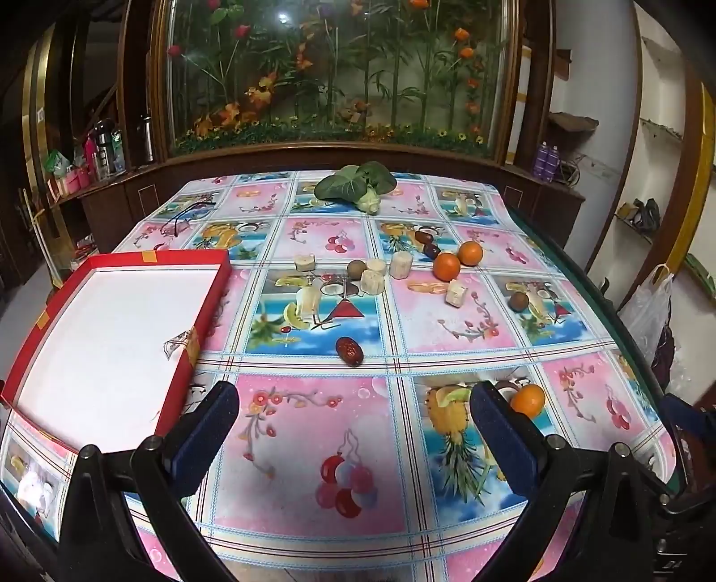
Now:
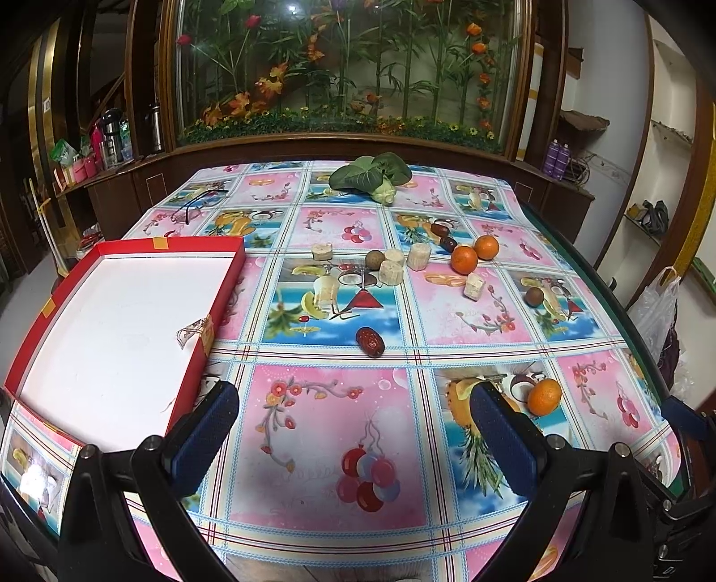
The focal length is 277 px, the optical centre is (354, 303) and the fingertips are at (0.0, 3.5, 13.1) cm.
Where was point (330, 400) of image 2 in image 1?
[309, 409]
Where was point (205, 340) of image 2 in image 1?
[190, 351]
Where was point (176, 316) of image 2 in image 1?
[161, 328]
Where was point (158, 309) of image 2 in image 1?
[146, 322]
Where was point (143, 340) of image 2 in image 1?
[132, 352]
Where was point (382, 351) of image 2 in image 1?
[361, 360]
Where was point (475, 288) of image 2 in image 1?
[456, 294]
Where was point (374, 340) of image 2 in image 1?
[352, 349]
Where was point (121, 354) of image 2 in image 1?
[112, 365]
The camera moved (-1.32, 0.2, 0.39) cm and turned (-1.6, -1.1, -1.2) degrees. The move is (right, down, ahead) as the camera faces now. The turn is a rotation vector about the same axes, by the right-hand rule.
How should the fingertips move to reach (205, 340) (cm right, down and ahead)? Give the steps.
In image 1: (190, 351)
Lens distortion: too large to triangulate
Depth by eye ≈ 19.6 cm
Right of the camera ≈ -11.9 cm
Down from the camera ≈ 2.9 cm
From the fingertips = (right, down, depth) − fingertips = (-11.9, 2.9, 19.6) − (0.0, 3.5, 13.1) = (-11.9, -0.6, 6.5) cm
Between the fingers? no
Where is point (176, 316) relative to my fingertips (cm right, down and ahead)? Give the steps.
In image 1: (161, 328)
Lens distortion: too large to triangulate
Depth by eye ≈ 22.8 cm
Right of the camera ≈ -17.3 cm
Down from the camera ≈ 1.3 cm
From the fingertips = (right, down, depth) − fingertips = (-17.3, 1.3, 22.8) − (0.0, 3.5, 13.1) = (-17.3, -2.2, 9.7) cm
Between the fingers? no
